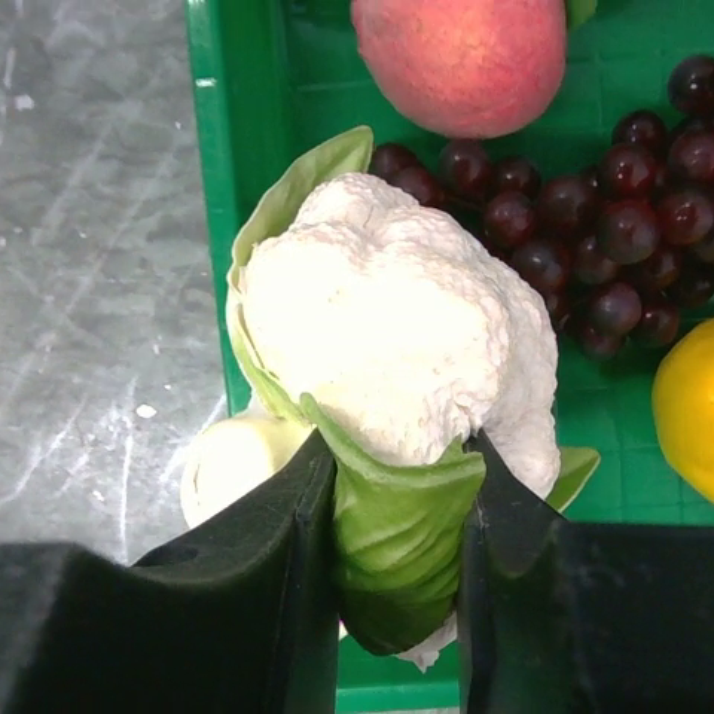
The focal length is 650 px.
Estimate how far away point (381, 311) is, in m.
0.12
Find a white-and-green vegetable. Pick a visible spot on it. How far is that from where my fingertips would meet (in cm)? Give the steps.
Where the fingertips would meet: pixel (409, 435), depth ≈ 14.9 cm
White-and-green vegetable: pixel (393, 342), depth ≈ 12.4 cm
Ahead = object depth - fingertip depth = 12.4 - 14.9 = -2.5 cm
Right of the fingertips ≈ -0.2 cm
Down from the fingertips ≈ -2.1 cm
Distance = √(ahead² + right² + down²) = √((-2.5)² + (-0.2)² + (-2.1)²) = 3.3 cm
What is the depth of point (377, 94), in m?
0.27
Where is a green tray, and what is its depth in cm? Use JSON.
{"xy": [284, 88], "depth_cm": 26.6}
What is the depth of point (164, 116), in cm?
27.4
